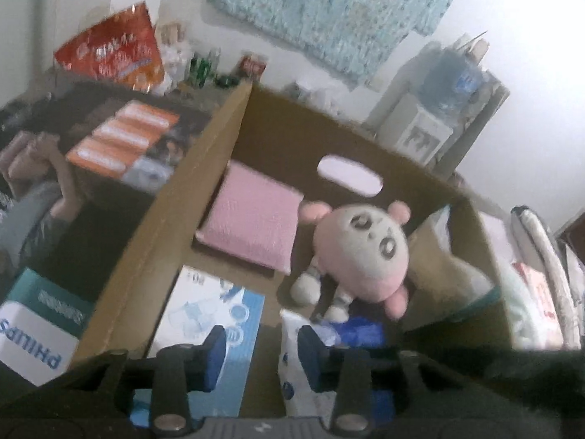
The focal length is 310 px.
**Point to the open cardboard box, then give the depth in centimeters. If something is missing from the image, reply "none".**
(159, 243), 15.3 centimetres

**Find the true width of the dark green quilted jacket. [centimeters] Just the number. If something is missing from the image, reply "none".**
none

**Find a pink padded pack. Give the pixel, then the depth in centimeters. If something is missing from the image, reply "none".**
(254, 222), 28.0 centimetres

